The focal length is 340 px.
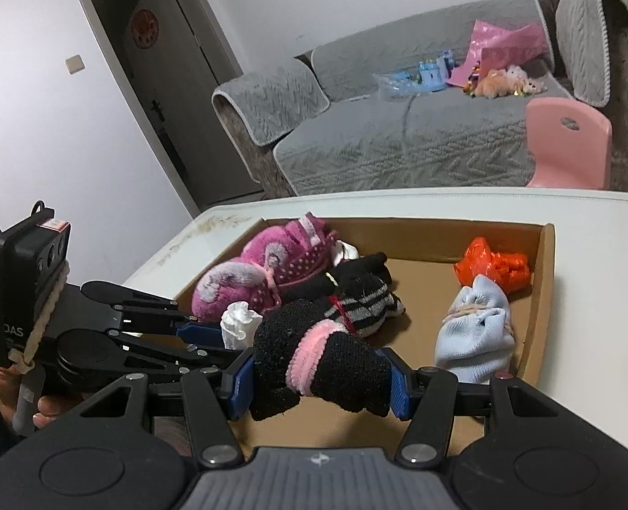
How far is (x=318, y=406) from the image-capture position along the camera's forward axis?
22.0 centimetres

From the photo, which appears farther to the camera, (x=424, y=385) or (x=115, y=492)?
(x=424, y=385)

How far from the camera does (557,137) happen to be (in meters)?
0.57

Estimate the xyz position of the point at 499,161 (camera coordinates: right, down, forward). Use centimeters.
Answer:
(54.6, -28.5, 86.3)

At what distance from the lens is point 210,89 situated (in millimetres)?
1999

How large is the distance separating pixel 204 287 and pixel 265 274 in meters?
0.06

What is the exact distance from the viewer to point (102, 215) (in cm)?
132.6

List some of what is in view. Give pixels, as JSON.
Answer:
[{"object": "pink band", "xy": [307, 358]}]

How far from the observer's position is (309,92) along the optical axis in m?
1.54

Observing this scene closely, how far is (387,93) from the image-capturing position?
48.75 inches

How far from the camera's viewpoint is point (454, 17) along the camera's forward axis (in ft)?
3.54

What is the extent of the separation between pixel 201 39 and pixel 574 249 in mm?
2301

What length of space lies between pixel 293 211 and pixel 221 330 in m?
0.32

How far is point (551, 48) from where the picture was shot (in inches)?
33.53

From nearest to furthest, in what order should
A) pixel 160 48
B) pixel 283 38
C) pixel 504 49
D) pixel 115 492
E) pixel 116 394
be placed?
1. pixel 115 492
2. pixel 116 394
3. pixel 504 49
4. pixel 283 38
5. pixel 160 48

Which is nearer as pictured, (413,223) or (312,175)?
(413,223)

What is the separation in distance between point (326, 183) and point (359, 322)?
1122 mm

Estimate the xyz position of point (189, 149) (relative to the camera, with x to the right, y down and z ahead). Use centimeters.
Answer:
(-97.6, -83.8, 242.6)
